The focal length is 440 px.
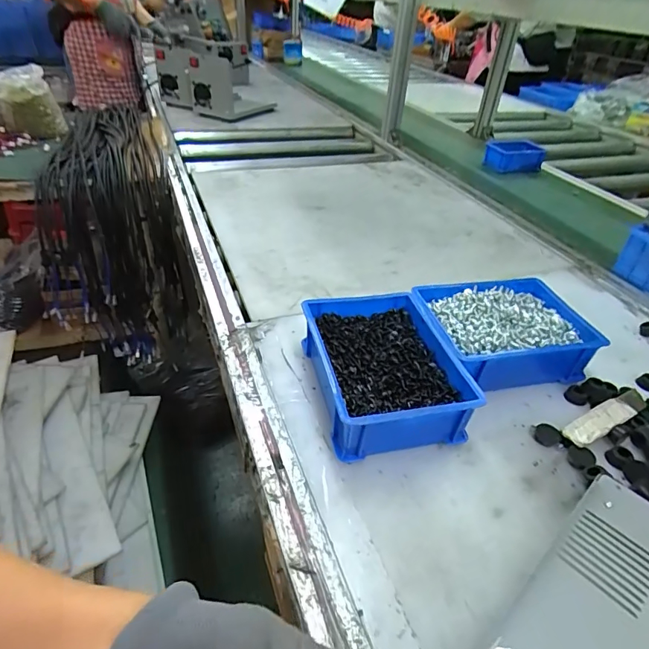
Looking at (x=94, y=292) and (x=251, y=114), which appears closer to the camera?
(x=94, y=292)

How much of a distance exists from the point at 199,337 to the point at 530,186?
1.043 metres

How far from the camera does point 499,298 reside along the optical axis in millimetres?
569

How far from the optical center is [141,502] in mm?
1015

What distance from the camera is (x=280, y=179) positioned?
1050 mm

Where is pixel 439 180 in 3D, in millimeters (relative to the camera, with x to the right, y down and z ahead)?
(284, -355, 1089)

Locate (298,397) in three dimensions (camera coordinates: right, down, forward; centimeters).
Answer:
(-3.0, 8.2, 49.7)

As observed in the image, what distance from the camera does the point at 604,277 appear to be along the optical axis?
74.5 centimetres

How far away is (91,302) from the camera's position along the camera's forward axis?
110.8 cm

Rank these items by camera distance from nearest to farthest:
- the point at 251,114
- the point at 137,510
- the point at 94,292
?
the point at 137,510 < the point at 94,292 < the point at 251,114

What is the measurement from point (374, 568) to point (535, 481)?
0.186m

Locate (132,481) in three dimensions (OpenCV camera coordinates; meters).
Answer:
(-0.445, 0.362, 1.021)

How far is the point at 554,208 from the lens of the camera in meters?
1.158

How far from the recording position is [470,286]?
591 millimetres

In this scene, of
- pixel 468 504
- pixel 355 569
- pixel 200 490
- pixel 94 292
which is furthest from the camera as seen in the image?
pixel 200 490

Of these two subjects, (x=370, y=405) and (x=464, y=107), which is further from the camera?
(x=464, y=107)

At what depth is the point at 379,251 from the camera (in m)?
0.774

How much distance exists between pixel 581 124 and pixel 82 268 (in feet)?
6.445

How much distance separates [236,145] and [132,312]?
56.8 cm

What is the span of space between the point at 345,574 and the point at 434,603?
70 millimetres

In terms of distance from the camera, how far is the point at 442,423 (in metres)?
0.431

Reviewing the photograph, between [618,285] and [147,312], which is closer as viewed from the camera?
[618,285]

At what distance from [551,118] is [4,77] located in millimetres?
1964
